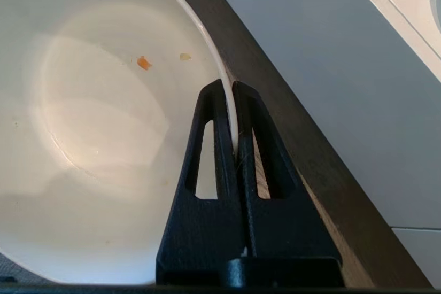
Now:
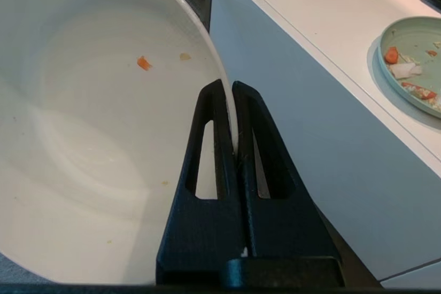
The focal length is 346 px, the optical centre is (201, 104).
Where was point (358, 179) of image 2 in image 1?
[391, 134]
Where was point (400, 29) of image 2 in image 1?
out of view
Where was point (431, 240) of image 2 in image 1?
out of view
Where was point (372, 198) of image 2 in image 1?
[404, 155]
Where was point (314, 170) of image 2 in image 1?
[336, 113]
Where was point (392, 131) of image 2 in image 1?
out of view
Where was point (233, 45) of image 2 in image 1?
out of view
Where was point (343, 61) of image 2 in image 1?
out of view
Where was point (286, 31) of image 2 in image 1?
out of view
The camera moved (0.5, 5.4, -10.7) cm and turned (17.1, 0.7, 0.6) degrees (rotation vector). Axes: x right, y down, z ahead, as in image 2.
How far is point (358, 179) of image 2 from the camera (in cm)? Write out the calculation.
Match in image 1: (391, 134)
Lens distortion: small
Without the rotation = (391, 134) rotated by (-17.1, -0.7, -0.6) degrees = (400, 241)
Disparity in y = 241 − 179 = 62 px
Pixels from centre = 241 − 104 = 137 px
Depth = (focal length × move down − pixels from centre × move ahead) ÷ disparity = (346 × 5.4 − 137 × (-10.7)) ÷ 62 = (1868.4 − (-1465.9)) ÷ 62 = 3334.3 ÷ 62 = 53.8 cm
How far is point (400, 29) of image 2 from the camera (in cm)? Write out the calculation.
Match in image 1: out of view, so can't triangulate
Depth by eye ≈ 53.5 cm
